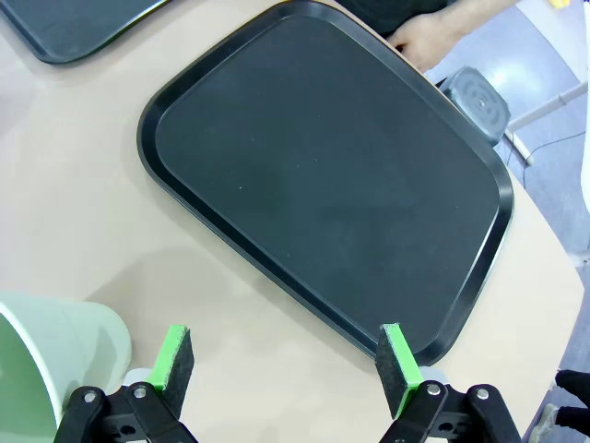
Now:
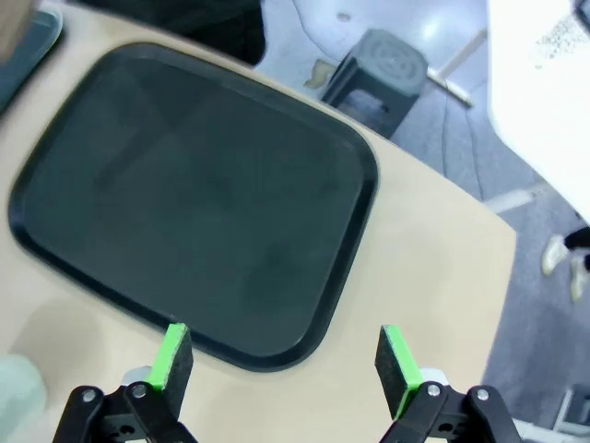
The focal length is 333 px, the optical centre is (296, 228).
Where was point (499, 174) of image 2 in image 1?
hidden
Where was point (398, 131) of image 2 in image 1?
hidden
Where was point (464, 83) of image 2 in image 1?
[528, 141]
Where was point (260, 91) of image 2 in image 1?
[430, 98]
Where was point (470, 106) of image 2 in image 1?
[529, 164]
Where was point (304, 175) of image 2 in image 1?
[457, 189]
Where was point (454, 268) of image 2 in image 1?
[541, 307]
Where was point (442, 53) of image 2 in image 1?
[519, 107]
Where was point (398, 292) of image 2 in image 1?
[503, 317]
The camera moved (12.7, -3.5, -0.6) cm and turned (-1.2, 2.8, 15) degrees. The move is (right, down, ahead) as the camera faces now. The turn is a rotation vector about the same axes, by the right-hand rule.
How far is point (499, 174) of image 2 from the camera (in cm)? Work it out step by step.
Same point in image 1: hidden, so can't triangulate
Depth by eye ~ 148.3 cm
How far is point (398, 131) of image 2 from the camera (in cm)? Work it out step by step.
Same point in image 1: hidden, so can't triangulate
Depth by eye ~ 137.8 cm
